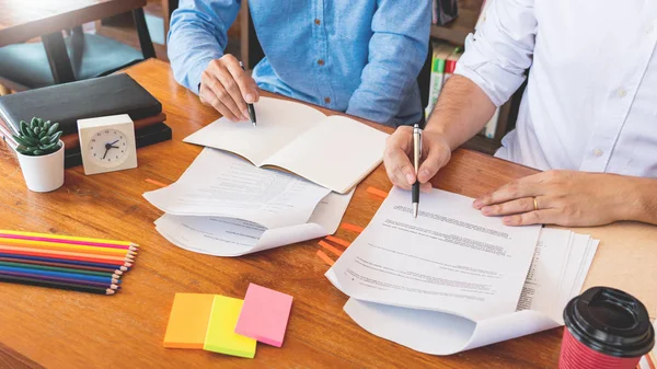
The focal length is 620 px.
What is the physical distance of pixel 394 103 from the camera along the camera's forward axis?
156 centimetres

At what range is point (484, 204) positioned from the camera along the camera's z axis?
1.02 metres

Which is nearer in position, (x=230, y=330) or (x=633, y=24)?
(x=230, y=330)

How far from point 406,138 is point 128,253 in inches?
20.5

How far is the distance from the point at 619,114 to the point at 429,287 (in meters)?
0.66

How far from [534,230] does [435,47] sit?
6.69 feet

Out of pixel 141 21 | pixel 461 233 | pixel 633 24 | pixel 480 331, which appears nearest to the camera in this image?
pixel 480 331

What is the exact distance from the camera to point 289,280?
2.82 ft

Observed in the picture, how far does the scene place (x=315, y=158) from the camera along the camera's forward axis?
3.71 feet

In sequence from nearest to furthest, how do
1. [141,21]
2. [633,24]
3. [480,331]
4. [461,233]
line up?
[480,331], [461,233], [633,24], [141,21]

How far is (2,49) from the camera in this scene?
237cm

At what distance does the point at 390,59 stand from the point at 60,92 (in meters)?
0.76

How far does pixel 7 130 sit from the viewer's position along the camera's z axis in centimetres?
110

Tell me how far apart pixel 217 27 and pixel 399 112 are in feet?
1.75

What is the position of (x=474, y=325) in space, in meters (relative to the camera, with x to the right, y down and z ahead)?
(0.19, 0.18, 0.79)

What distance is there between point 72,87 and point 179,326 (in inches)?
25.4

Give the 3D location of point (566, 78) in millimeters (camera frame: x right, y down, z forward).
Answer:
(505, -225, 1306)

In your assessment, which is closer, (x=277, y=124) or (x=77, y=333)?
(x=77, y=333)

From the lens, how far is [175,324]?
0.77 m

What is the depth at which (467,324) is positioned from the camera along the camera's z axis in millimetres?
797

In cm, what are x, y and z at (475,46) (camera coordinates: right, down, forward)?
(34, -32, 144)

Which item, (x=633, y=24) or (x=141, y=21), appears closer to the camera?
(x=633, y=24)

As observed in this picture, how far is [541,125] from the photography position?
1.39m
